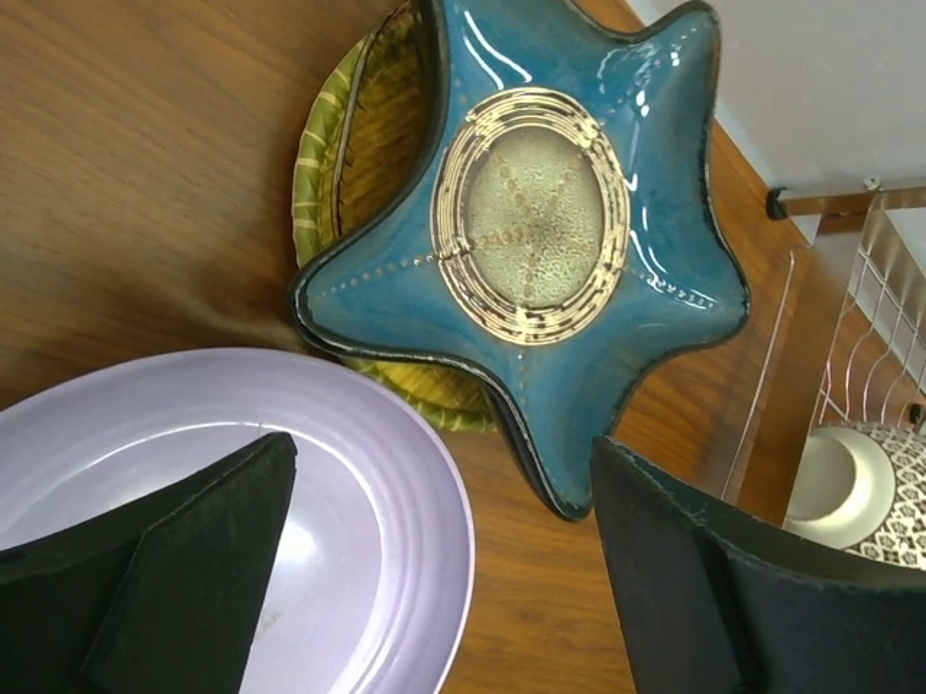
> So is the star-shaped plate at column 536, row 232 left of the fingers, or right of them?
From the hand's current position, the star-shaped plate at column 536, row 232 is to the right.
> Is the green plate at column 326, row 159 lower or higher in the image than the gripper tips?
In the image, the green plate at column 326, row 159 appears higher than the gripper tips.
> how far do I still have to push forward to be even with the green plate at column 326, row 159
Looking down the gripper's axis, the fingertips are behind the green plate at column 326, row 159 by 0.102 m.
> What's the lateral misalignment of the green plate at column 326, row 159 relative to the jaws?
For the fingers to line up with the green plate at column 326, row 159, the hand should shift 0.043 m to the left.
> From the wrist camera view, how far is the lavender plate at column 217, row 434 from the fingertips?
Distance from the claw tips to the lavender plate at column 217, row 434 is estimated at 0.082 m.
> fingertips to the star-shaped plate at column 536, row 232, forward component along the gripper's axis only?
Along where the gripper points, the separation between its tips and the star-shaped plate at column 536, row 232 is 0.114 m.
